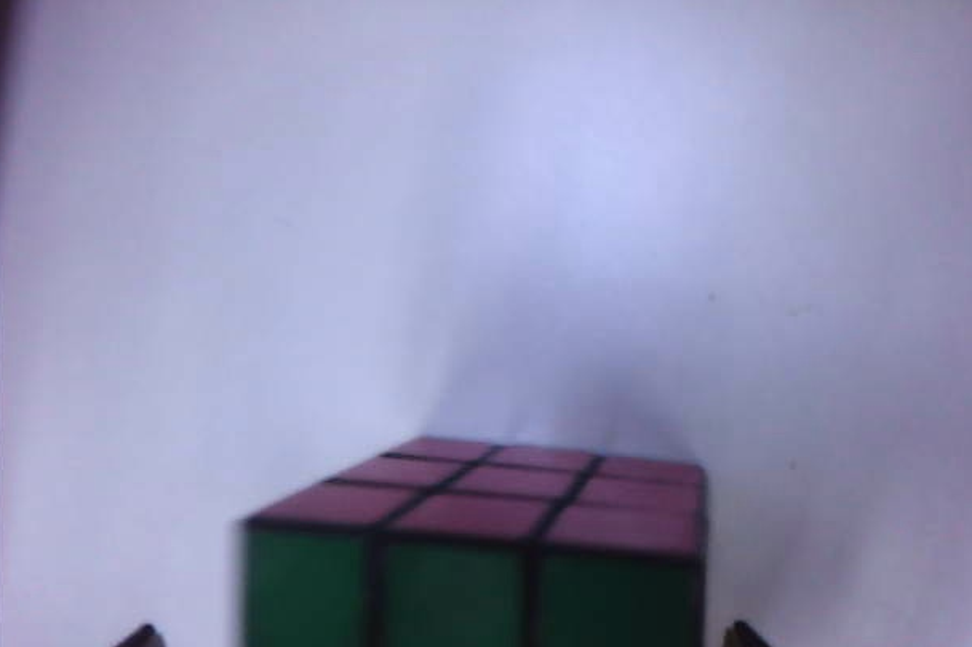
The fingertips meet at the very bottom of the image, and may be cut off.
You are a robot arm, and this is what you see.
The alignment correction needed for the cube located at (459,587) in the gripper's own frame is 0.1 inches right and 0.5 inches up.
